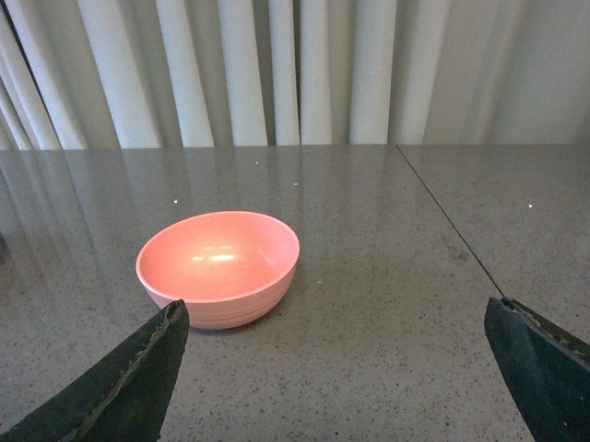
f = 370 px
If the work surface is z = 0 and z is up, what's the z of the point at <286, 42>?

18.4 cm

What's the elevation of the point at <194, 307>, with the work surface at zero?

4.7 cm

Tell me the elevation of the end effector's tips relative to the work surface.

15.5 cm

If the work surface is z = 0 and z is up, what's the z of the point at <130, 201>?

0.0 cm

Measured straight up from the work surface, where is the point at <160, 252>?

3.9 cm

